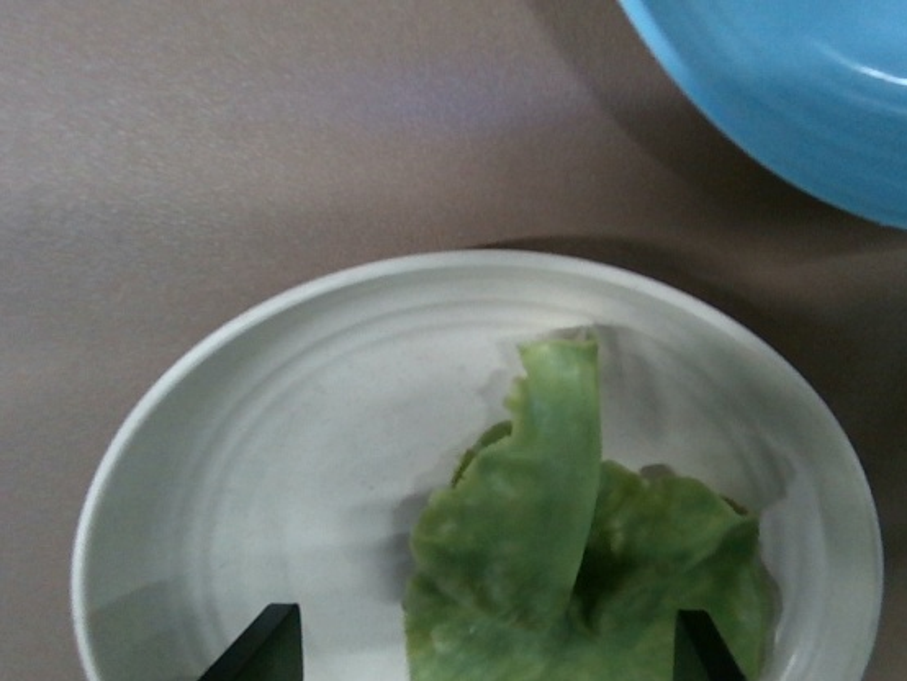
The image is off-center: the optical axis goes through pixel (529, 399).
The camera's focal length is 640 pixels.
Locate the green lettuce relative to the gripper fingertips. Express the answer as x, y, z in inches on the camera axes x right, y down, z forward.
(0.7, -1.0, -0.6)

